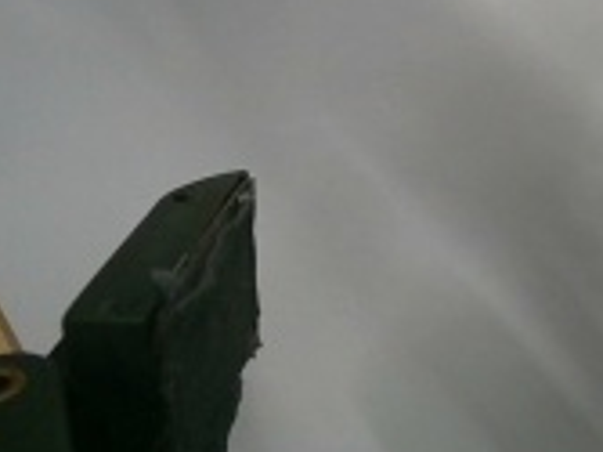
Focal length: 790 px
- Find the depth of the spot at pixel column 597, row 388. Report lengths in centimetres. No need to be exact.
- 12 cm
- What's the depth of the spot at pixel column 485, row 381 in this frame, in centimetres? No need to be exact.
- 12 cm
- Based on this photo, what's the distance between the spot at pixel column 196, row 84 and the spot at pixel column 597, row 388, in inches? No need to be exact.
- 4 in
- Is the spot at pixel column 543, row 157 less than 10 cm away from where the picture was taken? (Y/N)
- N
